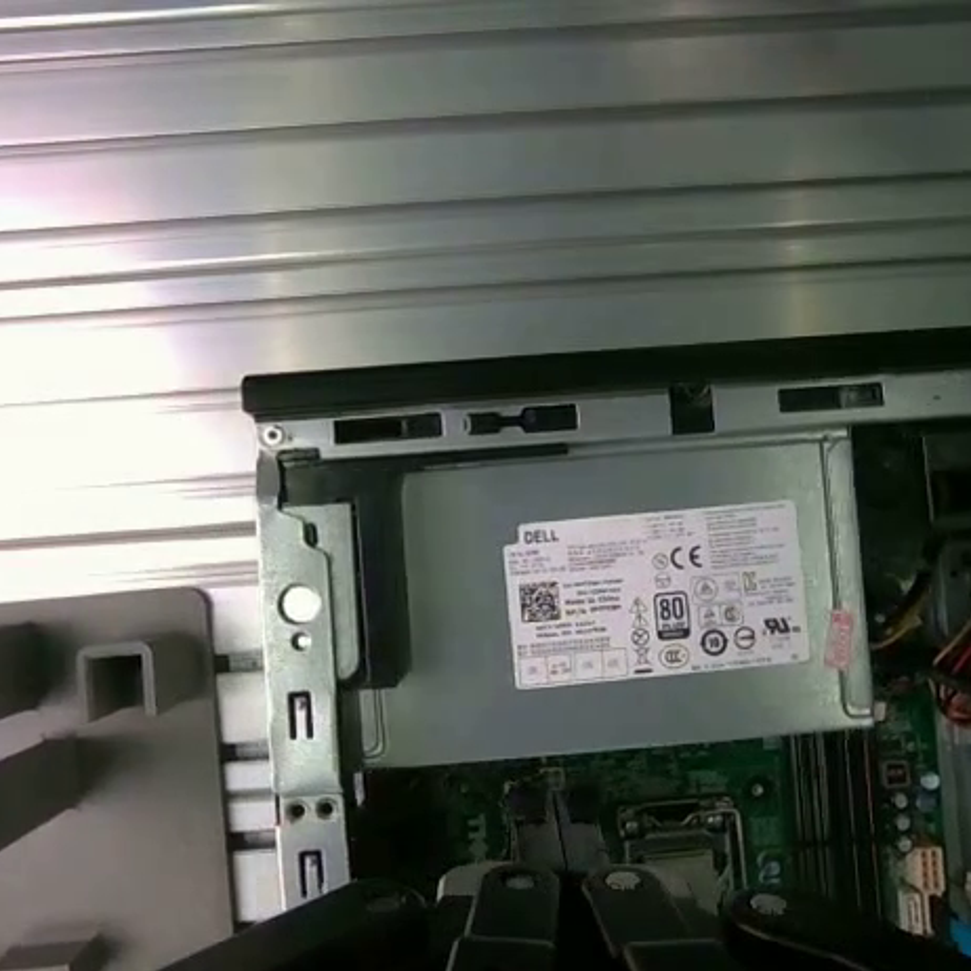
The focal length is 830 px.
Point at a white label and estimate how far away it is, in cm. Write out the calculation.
Position in the image: (663, 593)
Endpoints: (508, 608), (803, 580)
Span in the image = √((803 - 508)² + (608 - 580)²) = 296 px
Physical span ≈ 7.7 cm
Depth = focal length · physical span / span in the image = 830 · 7.7 / 296 = 21.6 cm
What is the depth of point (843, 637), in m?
0.217
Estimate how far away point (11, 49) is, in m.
0.379
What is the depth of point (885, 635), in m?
0.310
